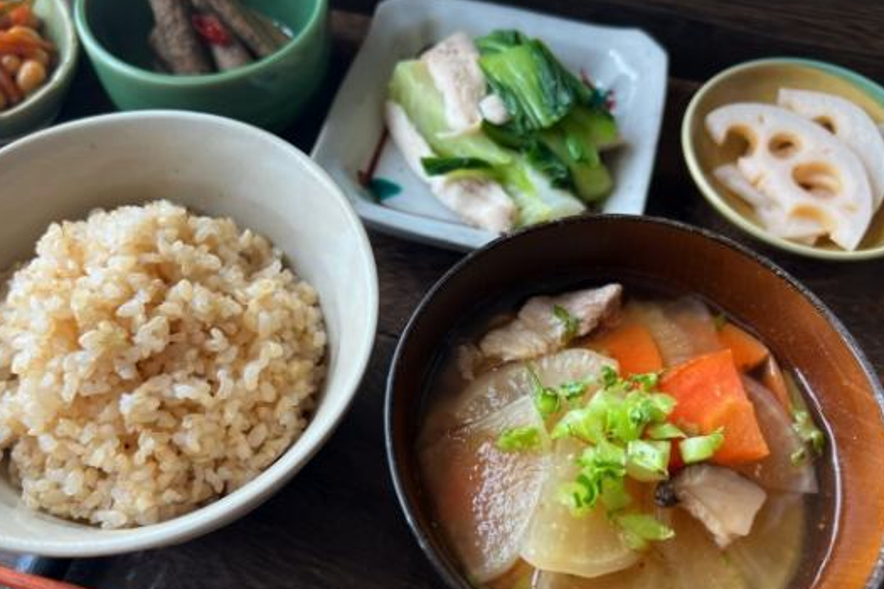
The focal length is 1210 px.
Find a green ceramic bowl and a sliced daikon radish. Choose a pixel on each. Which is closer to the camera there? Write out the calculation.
Green ceramic bowl: pixel (820, 79), depth ≈ 36.5 cm
Sliced daikon radish: pixel (485, 488), depth ≈ 28.2 cm
Compare the depths: 28.2 < 36.5
Closer to the camera: sliced daikon radish
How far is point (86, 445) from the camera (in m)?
0.279
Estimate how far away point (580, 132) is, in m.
0.357
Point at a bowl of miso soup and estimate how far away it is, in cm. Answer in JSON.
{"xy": [644, 453], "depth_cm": 26.7}
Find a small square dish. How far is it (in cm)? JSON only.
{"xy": [477, 19], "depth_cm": 39.0}
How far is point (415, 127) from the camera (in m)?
0.372
